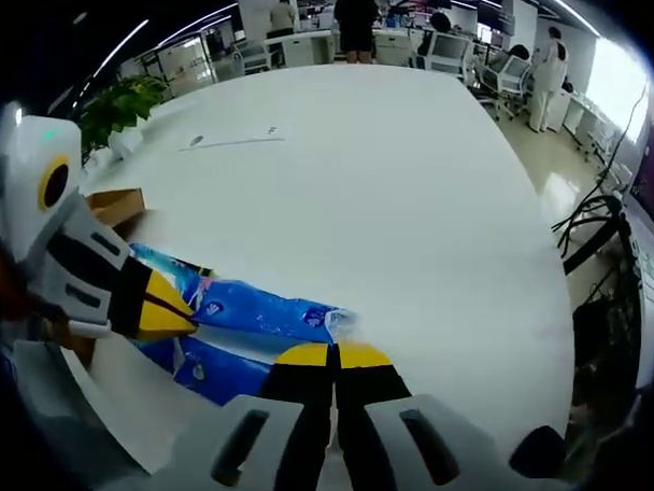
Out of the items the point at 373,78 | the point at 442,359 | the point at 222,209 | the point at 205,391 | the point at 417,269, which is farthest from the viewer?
the point at 373,78

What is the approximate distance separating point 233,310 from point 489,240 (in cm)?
26.6

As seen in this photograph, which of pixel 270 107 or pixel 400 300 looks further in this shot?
pixel 270 107

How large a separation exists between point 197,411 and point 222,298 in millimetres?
136

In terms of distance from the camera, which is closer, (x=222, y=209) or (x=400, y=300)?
(x=400, y=300)

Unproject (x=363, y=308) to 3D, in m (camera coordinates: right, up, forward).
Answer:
(0.032, -0.056, 0.195)

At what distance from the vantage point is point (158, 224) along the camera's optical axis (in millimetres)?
294

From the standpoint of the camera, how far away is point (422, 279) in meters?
0.202

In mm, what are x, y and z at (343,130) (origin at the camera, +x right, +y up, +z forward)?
(28, 200, 360)

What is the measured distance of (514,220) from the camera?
223 mm

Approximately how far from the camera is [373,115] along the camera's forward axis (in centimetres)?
38.5

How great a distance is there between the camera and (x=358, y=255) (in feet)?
0.739

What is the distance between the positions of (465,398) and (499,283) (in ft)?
0.403

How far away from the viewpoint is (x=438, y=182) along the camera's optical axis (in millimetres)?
269

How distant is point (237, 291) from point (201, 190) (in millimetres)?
254

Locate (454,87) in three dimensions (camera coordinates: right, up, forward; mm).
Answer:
(395, 491, 495)

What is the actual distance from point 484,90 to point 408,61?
1037 mm

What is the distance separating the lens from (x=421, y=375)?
15.6 centimetres

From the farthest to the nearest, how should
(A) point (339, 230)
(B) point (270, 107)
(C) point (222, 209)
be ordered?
1. (B) point (270, 107)
2. (C) point (222, 209)
3. (A) point (339, 230)

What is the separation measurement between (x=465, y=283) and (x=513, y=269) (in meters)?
0.073

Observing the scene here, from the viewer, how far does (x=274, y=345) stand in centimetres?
13.2

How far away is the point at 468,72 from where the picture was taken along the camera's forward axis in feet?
5.030

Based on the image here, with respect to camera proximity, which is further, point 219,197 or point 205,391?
point 219,197
